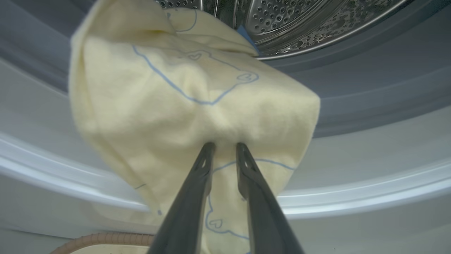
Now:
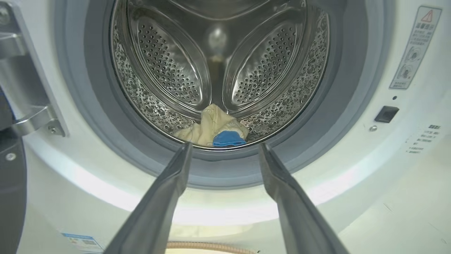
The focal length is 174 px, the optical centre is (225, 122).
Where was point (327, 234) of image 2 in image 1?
on the gripper
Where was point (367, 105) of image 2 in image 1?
out of view
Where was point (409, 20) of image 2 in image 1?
out of view
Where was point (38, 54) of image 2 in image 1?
out of view
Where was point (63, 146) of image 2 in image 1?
out of view
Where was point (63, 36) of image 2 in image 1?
out of view
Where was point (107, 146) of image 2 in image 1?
out of view
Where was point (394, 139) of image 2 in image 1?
out of view
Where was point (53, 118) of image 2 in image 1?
out of view
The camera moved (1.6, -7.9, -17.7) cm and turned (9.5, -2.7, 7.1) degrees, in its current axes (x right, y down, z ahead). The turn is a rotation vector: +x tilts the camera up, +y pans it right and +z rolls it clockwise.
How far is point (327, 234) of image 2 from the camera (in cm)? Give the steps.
Match in image 1: it moves with the camera, so can't triangulate
Depth by eye ≈ 5.3 cm
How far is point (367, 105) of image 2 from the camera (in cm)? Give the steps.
Match in image 1: out of view, so can't triangulate
Depth by eye ≈ 20.3 cm
